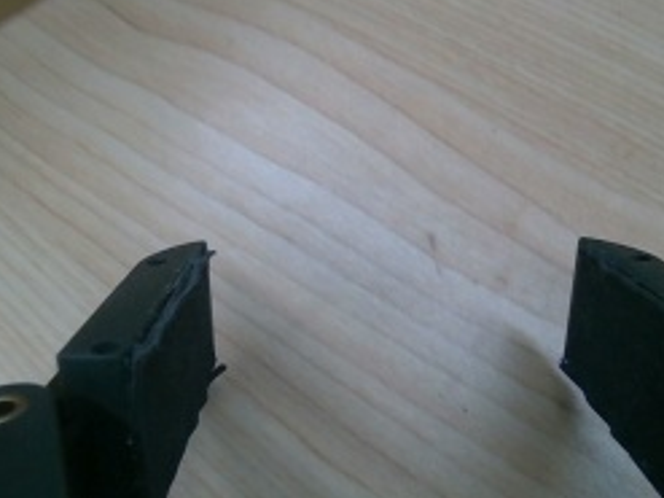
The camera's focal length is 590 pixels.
**Say the depth of point (229, 227). Answer in cm.**
Maybe 12.3cm.

**If I'm looking through this camera, how far away is point (280, 475)? Answer in cm.**
It's 9.9cm away.

**Point (474, 485) or point (364, 162), which one's closer?**
It looks like point (474, 485) is nearer.

**Say which is nearer to the lens: point (479, 200) or point (547, 448).**
I'd say point (547, 448).

**Does point (52, 286) sit beyond the 20cm mark from the camera? True or false?**
False

